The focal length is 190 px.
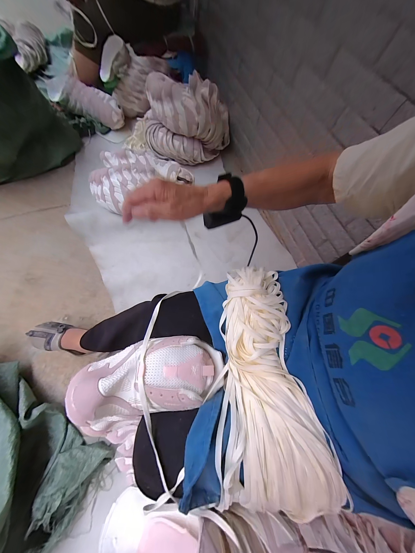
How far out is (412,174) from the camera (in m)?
0.199

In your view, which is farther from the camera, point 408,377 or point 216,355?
point 216,355

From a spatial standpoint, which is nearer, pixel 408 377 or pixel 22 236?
pixel 408 377

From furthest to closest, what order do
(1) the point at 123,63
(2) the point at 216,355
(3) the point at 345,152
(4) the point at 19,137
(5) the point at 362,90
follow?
(1) the point at 123,63, (4) the point at 19,137, (5) the point at 362,90, (2) the point at 216,355, (3) the point at 345,152

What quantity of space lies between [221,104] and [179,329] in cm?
120.5

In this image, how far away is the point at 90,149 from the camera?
109.4 centimetres

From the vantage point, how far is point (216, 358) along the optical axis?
1.153 ft

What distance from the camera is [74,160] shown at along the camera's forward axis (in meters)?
1.018

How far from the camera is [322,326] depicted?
0.881 feet

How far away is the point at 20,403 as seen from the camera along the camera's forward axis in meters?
0.536

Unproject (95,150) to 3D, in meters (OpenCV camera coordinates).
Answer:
(-0.661, -0.746, 1.102)

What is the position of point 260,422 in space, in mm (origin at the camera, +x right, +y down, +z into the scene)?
(78, 216, 275)

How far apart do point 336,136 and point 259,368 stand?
2.148 feet

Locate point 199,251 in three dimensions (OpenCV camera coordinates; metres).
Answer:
(-0.040, -0.119, 0.879)

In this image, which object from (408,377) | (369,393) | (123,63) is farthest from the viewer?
(123,63)

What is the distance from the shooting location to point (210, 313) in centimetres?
34.6

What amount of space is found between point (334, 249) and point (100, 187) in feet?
3.129

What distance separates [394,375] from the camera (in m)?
0.188

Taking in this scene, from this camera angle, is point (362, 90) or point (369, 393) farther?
point (362, 90)

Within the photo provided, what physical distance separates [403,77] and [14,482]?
123.7 cm

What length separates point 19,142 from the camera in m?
0.829

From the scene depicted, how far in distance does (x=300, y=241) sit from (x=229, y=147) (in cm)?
73.2

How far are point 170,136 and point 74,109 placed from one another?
25.97 inches
